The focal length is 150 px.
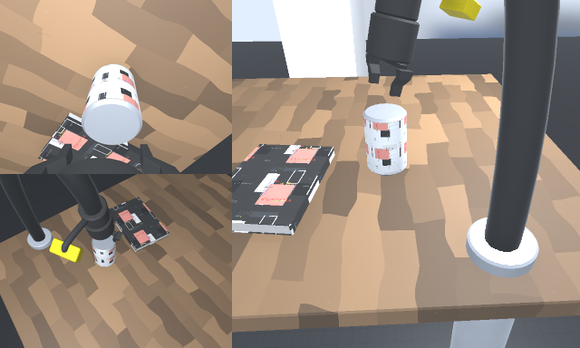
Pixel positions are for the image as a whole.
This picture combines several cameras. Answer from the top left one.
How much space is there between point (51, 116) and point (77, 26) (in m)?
0.192

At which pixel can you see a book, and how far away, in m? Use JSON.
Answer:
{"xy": [87, 145], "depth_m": 0.335}

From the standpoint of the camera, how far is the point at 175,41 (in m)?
0.240

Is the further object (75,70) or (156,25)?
(75,70)

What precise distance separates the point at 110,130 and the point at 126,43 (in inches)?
5.35

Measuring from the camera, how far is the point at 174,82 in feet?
0.910

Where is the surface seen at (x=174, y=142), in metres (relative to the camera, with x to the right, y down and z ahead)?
(0.136, 0.128, 0.357)

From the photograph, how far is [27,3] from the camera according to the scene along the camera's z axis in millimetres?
215

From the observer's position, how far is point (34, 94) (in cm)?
29.2

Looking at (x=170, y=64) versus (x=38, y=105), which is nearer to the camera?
(x=170, y=64)

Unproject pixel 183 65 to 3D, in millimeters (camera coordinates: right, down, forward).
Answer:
(116, -36, 261)

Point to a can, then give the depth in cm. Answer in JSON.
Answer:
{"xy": [112, 106], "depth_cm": 16.8}

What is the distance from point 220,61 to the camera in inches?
10.11

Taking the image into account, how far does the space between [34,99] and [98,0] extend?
21.4cm

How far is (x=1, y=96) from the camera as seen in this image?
0.295 meters

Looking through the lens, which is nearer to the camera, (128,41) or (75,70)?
(128,41)

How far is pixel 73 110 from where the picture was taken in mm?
311

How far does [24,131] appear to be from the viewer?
1.122ft

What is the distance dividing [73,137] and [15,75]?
163 mm
